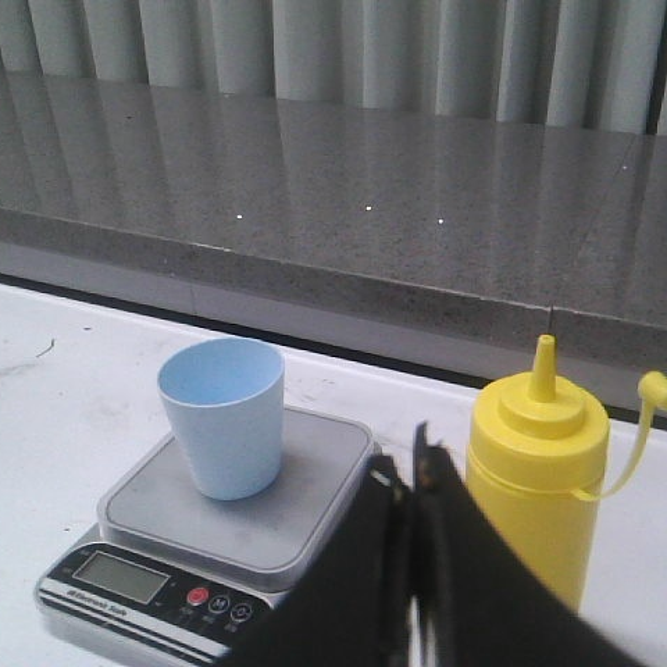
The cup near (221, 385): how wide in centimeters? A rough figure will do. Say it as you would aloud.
seven centimetres

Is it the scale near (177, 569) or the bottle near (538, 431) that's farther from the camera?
the scale

